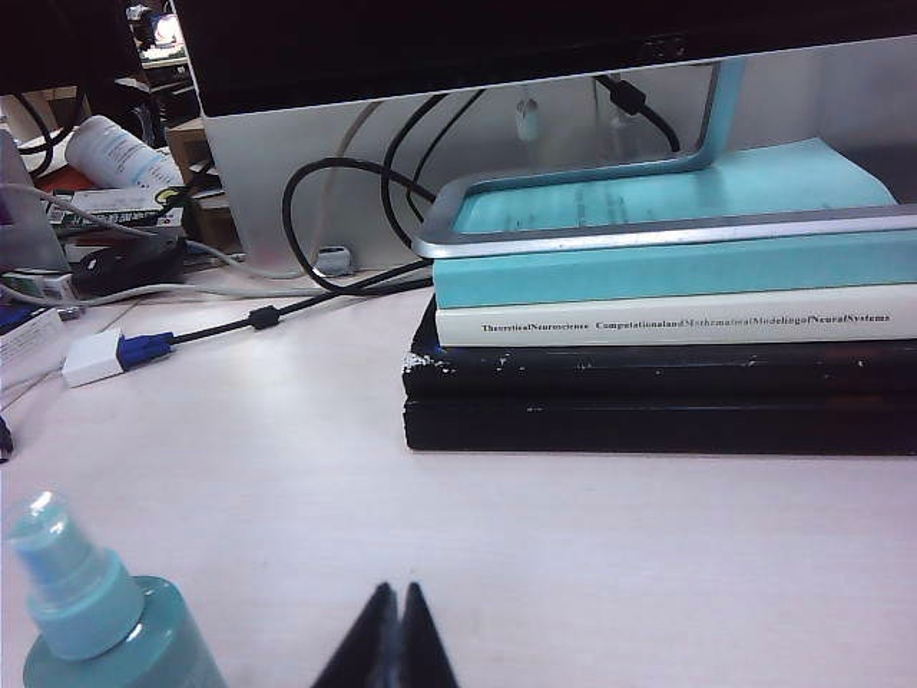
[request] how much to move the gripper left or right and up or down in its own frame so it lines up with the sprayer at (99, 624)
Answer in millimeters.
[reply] left 90 millimeters, down 74 millimeters
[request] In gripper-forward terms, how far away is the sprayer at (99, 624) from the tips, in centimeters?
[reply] 4.5 centimeters
